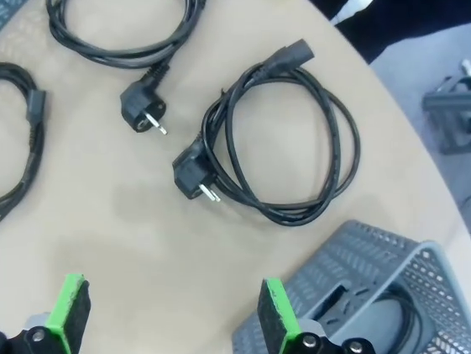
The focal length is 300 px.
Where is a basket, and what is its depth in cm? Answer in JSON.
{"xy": [364, 258], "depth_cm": 23.4}
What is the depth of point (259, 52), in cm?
27.5
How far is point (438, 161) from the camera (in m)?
1.200
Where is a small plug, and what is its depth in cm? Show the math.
Location: (194, 174)
Opposite edges: (175, 183), (211, 168)
Size in the image = sqrt((211 - 175)^2 + (183 - 168)^2) = 39 px
True size: about 3.5 cm
Distance from the camera = focal length * true size / size in the image = 300 * 3.5 / 39 = 26.9 cm
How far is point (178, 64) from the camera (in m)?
0.274
